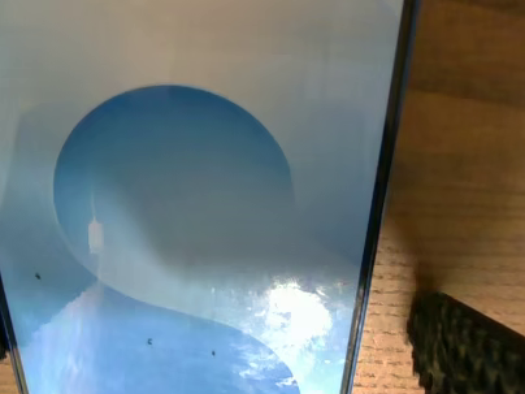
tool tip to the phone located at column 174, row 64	6 centimetres.
